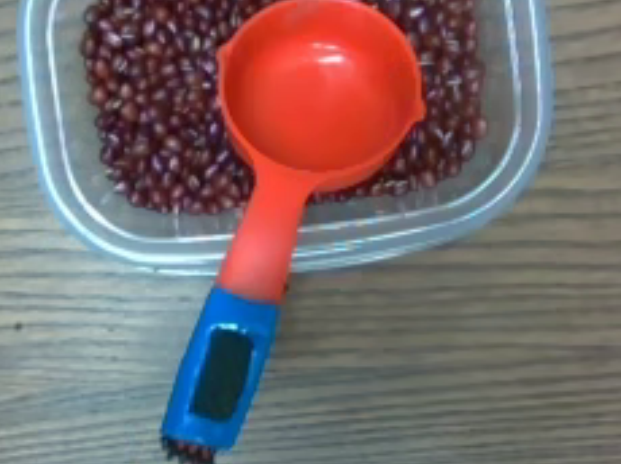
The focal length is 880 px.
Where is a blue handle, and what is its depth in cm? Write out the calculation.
Position in the image: (220, 370)
Edges: (196, 443), (244, 300)
Apparent size = sqrt((244 - 196)^2 + (443 - 300)^2) = 151 px
Physical size ≈ 4.4 cm
Depth = focal length * physical size / apparent size = 880 * 4.4 / 151 = 25.6 cm
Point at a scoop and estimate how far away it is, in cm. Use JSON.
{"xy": [314, 60], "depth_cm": 28.8}
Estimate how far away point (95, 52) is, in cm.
30.4
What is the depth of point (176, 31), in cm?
30.6
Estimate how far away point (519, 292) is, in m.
0.334
